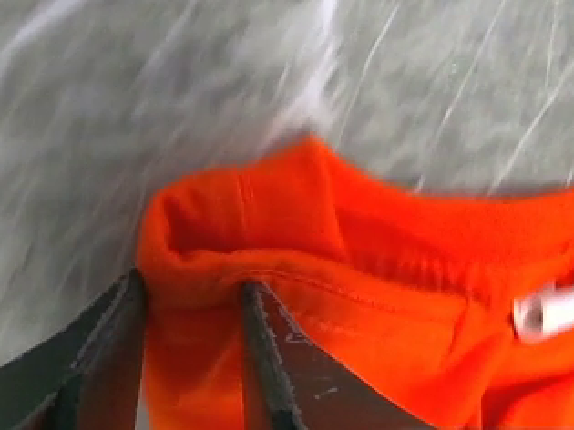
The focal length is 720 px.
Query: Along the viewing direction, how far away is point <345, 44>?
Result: 155 mm
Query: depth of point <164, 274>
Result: 147 mm
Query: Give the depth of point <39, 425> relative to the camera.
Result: 73 mm
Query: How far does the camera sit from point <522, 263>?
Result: 197 mm
